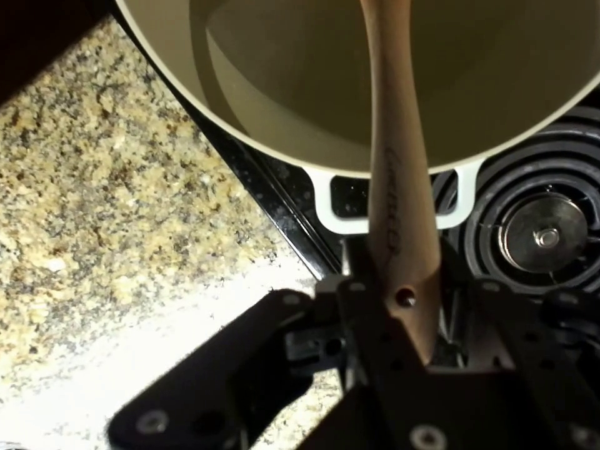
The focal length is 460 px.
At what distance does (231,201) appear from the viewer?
1.344 feet

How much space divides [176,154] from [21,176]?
0.14m

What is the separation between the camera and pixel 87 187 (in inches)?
16.31

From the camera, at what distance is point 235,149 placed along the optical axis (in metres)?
0.33

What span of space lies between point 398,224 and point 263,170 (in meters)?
0.20

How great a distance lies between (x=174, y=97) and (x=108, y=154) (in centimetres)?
7.8

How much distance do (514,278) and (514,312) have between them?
0.27 meters

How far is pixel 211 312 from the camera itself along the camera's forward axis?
0.45 metres

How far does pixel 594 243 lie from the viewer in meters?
0.34

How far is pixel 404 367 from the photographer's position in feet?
0.29

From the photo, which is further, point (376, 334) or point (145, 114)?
point (145, 114)

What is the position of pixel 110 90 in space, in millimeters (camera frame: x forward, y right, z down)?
(384, -155, -110)

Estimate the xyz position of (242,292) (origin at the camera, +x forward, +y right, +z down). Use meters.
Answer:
(0.440, -0.055, 0.064)

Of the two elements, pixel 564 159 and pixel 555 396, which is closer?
pixel 555 396

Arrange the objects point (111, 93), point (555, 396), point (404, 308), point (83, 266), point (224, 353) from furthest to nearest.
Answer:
point (83, 266) > point (111, 93) > point (404, 308) > point (224, 353) > point (555, 396)

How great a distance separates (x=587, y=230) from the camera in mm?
332

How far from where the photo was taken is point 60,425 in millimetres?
511

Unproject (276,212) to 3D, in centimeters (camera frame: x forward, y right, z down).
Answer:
(34.5, -1.7, -1.0)

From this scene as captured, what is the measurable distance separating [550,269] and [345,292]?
287mm

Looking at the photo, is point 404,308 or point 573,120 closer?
point 404,308

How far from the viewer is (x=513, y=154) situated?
0.32m

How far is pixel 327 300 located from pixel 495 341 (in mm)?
45

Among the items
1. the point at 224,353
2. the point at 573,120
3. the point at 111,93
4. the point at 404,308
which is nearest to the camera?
the point at 224,353
